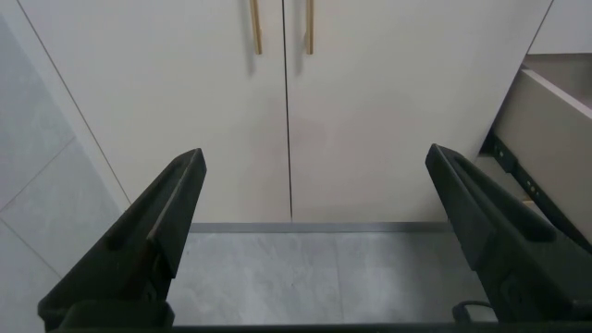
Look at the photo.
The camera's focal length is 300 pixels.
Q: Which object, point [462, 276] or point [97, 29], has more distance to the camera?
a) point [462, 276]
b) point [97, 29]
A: a) point [462, 276]
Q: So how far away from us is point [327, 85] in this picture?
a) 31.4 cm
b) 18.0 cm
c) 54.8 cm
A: c) 54.8 cm
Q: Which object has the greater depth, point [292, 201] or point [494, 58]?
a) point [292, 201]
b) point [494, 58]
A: a) point [292, 201]
